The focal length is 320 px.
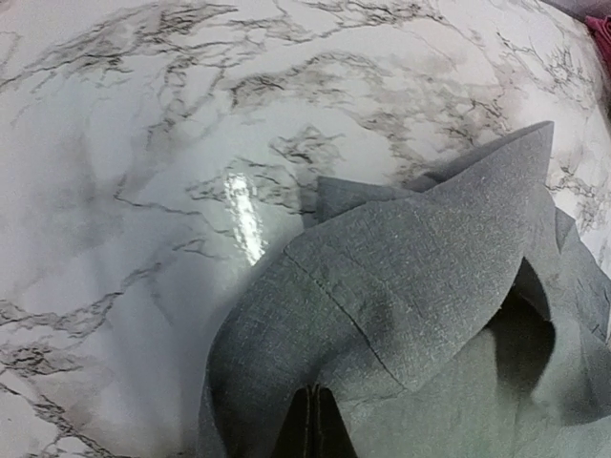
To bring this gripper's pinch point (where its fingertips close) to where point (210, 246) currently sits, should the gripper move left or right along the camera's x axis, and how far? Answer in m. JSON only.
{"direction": "left", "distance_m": 0.043}

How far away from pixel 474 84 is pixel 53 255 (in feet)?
0.835

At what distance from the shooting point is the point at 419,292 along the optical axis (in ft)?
0.405

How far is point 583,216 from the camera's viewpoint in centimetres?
21.4

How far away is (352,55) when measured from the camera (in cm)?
15.3

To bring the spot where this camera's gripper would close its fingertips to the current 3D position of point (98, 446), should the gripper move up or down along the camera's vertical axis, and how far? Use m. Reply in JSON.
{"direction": "down", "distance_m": 0.047}

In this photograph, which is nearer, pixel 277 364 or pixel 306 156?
pixel 277 364

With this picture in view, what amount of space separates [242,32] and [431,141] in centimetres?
11.6

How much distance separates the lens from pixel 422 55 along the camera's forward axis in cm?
16.7

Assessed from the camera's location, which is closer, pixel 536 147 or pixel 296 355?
pixel 296 355

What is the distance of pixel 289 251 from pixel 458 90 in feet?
0.483

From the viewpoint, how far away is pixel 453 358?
15.7cm

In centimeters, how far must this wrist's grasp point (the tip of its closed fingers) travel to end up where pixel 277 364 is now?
3.1

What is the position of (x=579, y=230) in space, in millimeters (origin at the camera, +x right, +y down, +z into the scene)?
(229, -4, 210)

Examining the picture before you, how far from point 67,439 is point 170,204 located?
128mm

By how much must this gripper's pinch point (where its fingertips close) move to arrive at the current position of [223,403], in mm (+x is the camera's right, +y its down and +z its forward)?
(-38, 17, 26)

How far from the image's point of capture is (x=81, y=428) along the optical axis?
105 millimetres

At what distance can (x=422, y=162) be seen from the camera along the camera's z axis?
0.161 metres

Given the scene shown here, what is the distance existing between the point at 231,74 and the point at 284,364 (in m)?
0.129

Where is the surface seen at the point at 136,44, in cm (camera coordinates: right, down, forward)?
(-8.5, -9.3, 12.1)

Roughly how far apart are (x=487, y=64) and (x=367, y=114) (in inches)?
4.74

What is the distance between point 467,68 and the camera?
0.586ft

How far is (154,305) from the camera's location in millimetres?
121

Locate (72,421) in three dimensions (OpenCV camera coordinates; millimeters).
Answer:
(-112, 87, 104)
